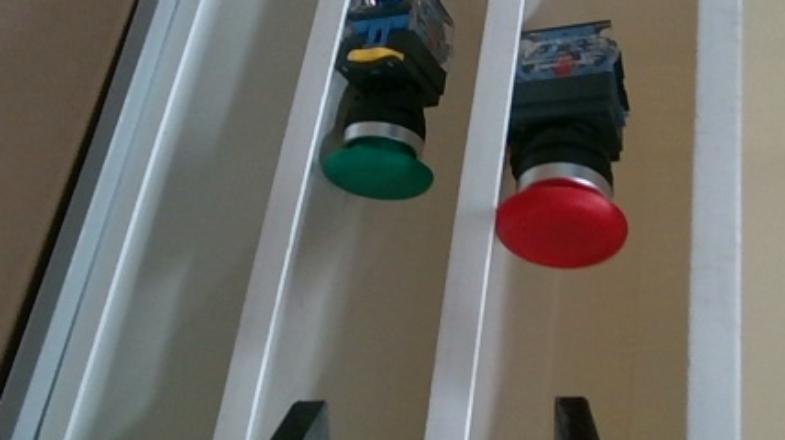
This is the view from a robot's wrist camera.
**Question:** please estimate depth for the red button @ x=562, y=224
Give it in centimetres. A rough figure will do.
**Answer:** 20

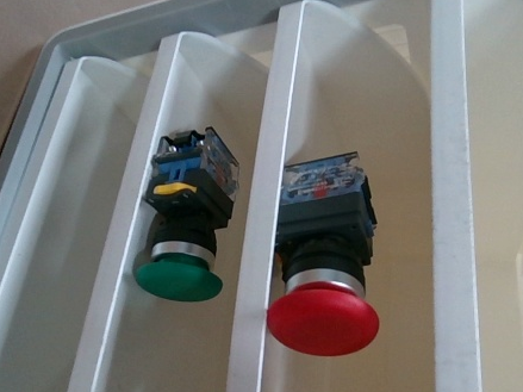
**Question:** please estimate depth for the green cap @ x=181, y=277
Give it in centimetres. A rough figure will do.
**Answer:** 19

